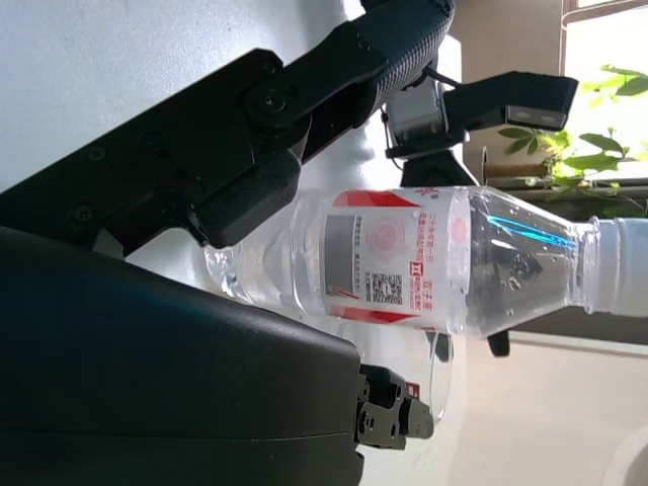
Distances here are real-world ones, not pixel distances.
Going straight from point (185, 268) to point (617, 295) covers 15.9 centimeters.
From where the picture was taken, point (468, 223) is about 13.1 centimeters away.
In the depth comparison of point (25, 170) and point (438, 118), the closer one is point (25, 170).
